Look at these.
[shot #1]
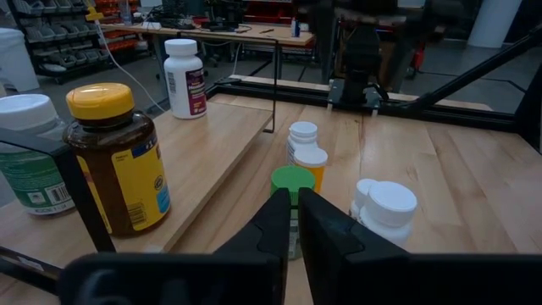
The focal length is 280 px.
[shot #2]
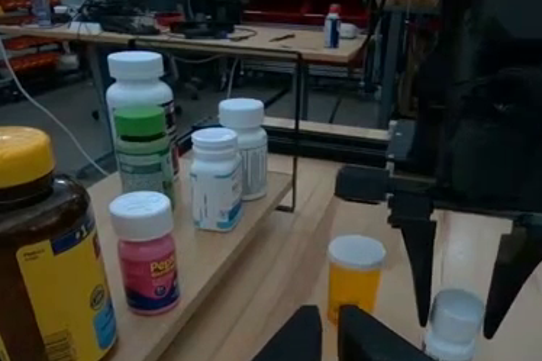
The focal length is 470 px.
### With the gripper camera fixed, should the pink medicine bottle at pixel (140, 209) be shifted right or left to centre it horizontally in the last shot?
right

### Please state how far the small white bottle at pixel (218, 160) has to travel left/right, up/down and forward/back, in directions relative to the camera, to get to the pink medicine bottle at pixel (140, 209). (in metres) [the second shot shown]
left 0.032 metres, then down 0.051 metres, then back 0.105 metres

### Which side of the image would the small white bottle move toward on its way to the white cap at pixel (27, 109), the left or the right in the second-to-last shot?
left

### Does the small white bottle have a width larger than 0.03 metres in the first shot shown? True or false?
true

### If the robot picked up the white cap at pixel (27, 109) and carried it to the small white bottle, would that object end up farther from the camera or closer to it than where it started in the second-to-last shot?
farther

